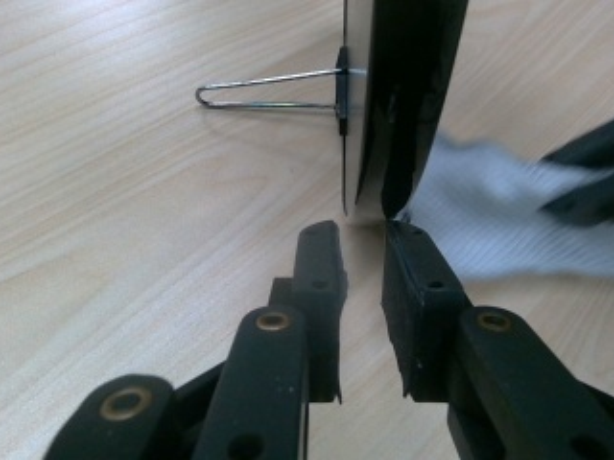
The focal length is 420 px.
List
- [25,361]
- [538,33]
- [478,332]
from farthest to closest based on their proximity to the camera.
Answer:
[538,33] > [25,361] > [478,332]

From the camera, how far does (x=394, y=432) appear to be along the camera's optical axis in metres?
0.161

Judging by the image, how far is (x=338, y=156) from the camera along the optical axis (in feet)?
0.694

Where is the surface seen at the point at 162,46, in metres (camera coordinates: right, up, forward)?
(-0.077, 0.098, 0.225)

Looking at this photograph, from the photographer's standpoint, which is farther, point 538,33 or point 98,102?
point 538,33

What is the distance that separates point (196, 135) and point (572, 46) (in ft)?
0.846

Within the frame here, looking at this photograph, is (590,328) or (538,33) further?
(538,33)

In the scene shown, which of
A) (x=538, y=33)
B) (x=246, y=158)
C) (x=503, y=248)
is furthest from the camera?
(x=538, y=33)

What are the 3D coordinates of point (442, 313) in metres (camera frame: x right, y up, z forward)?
(0.024, -0.015, 0.074)

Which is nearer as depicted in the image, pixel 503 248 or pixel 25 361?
pixel 25 361

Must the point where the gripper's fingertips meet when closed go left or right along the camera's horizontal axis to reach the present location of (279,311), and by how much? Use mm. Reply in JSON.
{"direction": "left", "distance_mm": 18}

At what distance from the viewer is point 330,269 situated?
0.085 metres

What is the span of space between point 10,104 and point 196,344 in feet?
0.474

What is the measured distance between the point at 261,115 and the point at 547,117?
0.171 meters

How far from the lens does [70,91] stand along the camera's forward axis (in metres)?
0.205

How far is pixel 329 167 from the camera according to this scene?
20.8cm

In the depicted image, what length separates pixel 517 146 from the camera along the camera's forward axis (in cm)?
23.1

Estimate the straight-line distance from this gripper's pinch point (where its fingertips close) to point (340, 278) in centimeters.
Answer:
3.0

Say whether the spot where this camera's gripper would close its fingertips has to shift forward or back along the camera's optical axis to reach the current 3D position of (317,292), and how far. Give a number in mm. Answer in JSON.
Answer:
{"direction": "back", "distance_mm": 36}

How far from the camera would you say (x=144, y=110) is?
0.679 ft

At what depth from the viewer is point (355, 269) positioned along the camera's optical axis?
187 mm

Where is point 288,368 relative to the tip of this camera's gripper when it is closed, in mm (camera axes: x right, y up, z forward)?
(-16, -13, -52)

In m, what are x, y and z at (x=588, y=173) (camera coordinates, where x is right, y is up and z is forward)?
(0.113, 0.023, 0.163)

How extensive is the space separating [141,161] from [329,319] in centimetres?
15.1

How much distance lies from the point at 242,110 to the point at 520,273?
161mm

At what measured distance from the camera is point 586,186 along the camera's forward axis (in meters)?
0.161

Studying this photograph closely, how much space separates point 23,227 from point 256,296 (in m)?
0.100
